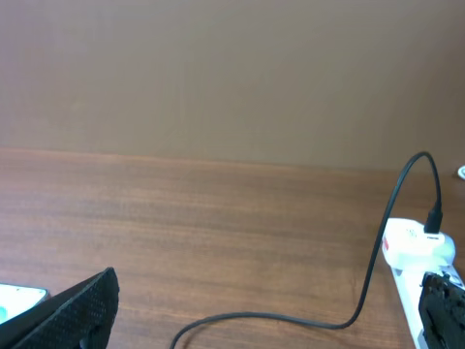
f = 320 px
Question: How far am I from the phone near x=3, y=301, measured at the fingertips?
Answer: roughly 34.9 centimeters

